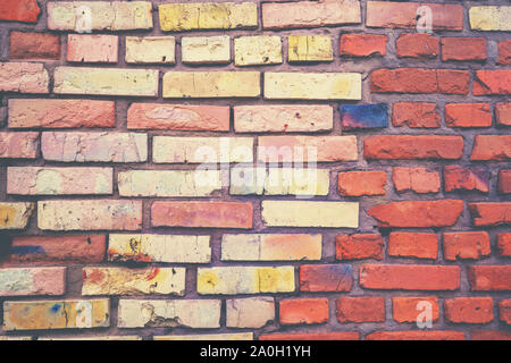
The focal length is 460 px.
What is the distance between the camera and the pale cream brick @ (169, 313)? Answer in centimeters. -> 114.3 cm.
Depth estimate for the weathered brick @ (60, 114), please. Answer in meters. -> 1.138 m.
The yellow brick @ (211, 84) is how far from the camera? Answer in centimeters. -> 115.4 cm.
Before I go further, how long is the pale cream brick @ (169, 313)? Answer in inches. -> 9.8 in.
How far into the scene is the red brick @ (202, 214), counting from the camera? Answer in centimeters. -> 114.7 cm.
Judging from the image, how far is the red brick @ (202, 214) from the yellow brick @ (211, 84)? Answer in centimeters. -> 32.6 cm.
